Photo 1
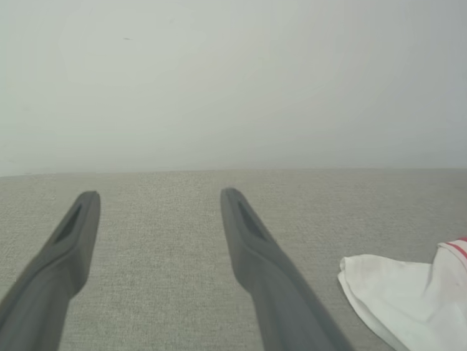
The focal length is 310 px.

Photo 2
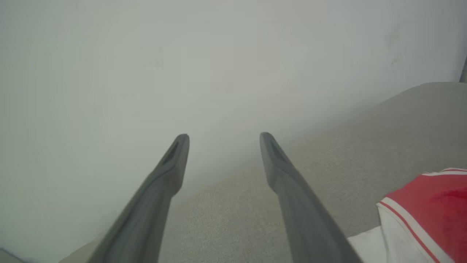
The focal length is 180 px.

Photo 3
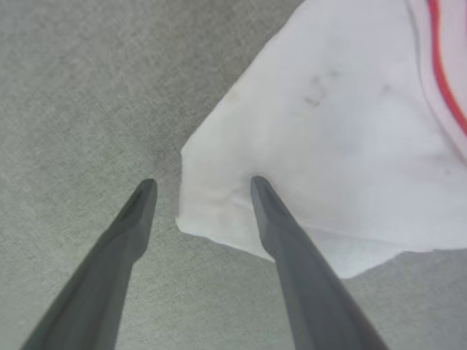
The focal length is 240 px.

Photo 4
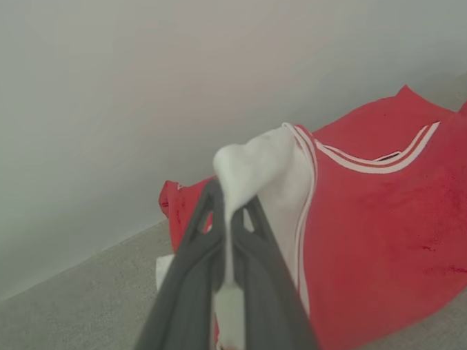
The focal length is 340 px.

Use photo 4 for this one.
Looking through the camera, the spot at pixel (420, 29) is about 0.482 m away.
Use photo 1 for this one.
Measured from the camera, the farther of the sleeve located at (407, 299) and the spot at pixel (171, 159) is the spot at pixel (171, 159).
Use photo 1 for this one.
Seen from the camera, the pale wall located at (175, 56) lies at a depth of 0.516 m.
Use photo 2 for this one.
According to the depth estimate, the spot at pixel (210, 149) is 0.526 m from the camera.
